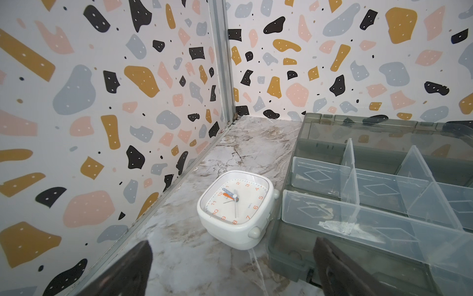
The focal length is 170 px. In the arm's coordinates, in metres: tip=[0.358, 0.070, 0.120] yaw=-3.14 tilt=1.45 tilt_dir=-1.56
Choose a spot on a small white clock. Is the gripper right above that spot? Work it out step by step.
Small white clock: at (234, 205)
Going straight down, the gripper lands: below the picture
Error right in the picture ≈ -0.005 m
Error up in the picture ≈ 0.097 m
Picture right, in the arm's axes = (cos(yaw), sin(yaw)) = (cos(-3.14), sin(-3.14)) = (-1.000, -0.002)
Picture up, in the arm's axes = (-sin(yaw), cos(yaw)) = (0.002, -1.000)
Move = error right * picture right + error up * picture up = -0.005 * (-1.000, -0.002) + 0.097 * (0.002, -1.000) = (0.005, -0.097) m
Goal = tip + move = (0.358, 0.070) + (0.005, -0.097) = (0.363, -0.027) m
Length of the move = sqrt(0.005^2 + (-0.097)^2) = 0.097 m
Lined up (within 0.02 m)? 0.097 >= 0.02, so no
